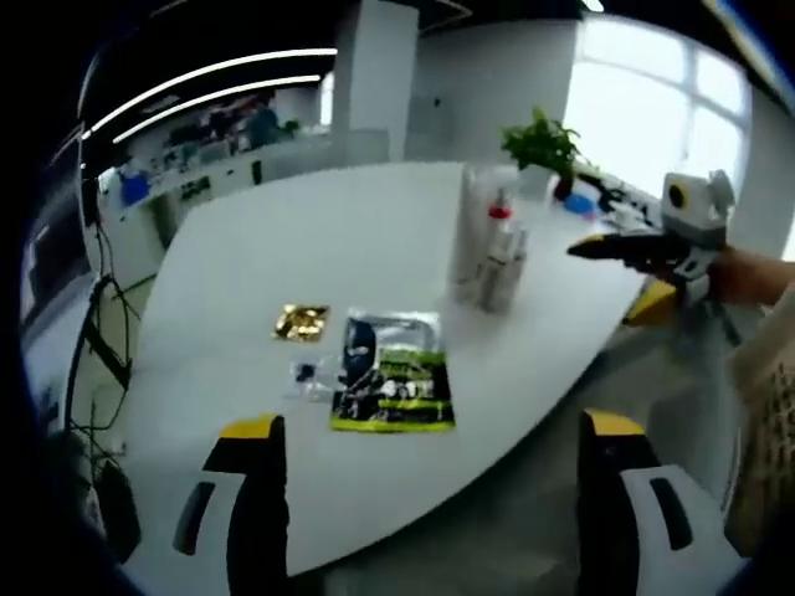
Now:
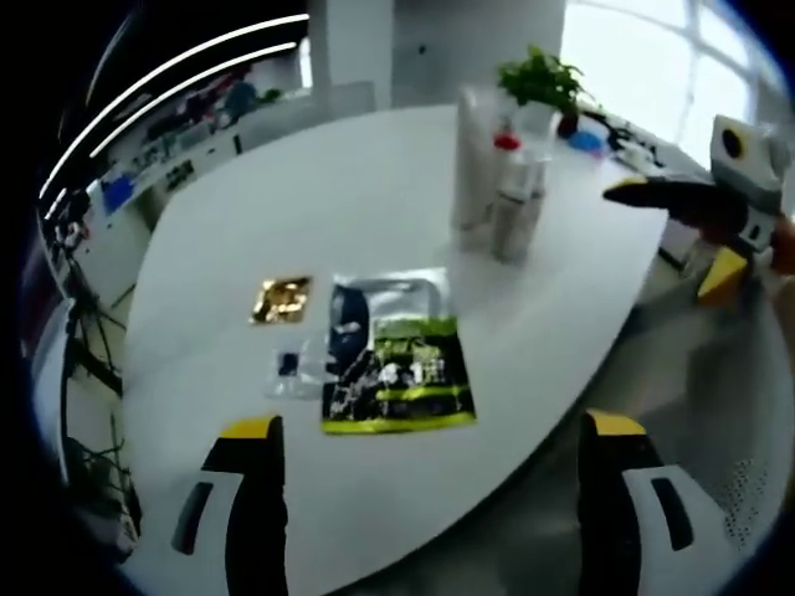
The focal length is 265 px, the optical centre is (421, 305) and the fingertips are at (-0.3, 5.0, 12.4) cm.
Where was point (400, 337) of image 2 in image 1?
[400, 362]
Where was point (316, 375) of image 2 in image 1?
[329, 384]
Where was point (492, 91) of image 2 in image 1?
[492, 165]
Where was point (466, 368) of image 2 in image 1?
[450, 389]
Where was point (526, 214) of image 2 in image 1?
[508, 273]
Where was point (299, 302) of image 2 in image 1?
[318, 326]
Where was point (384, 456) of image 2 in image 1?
[380, 450]
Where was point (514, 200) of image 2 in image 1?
[499, 262]
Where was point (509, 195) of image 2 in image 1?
[495, 258]
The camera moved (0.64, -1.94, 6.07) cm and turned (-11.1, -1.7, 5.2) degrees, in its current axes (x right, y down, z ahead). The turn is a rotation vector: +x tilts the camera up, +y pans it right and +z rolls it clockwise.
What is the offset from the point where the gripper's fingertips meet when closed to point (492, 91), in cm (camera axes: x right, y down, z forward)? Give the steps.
Match in image 1: (492, 165)
Lens distortion: too large to triangulate
Depth ≈ 17.8 cm
Right of the camera ≈ 6.5 cm
Down from the camera ≈ -19.9 cm
From the fingertips = (right, down, depth) - fingertips = (6.5, -19.9, 17.8) - (-0.3, 5.0, 12.4) = (6.8, -24.9, 5.4) cm
Is that point where the fingertips would close? no
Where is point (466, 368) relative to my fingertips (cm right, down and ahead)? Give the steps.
Match in image 1: (450, 389)
Lens distortion: too large to triangulate
Depth ≈ 20.7 cm
Right of the camera ≈ 3.6 cm
Down from the camera ≈ 5.1 cm
From the fingertips = (right, down, depth) - fingertips = (3.6, 5.1, 20.7) - (-0.3, 5.0, 12.4) = (3.9, 0.1, 8.3) cm
Is that point where the fingertips would close? no
